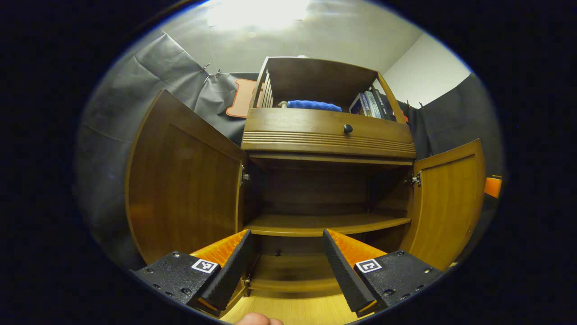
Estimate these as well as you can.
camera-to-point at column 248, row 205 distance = 39.3 centimetres
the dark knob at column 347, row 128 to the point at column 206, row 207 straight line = 36.4 centimetres
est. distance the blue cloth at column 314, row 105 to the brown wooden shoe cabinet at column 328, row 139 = 14.4 centimetres
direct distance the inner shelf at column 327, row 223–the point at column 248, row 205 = 25.4 centimetres
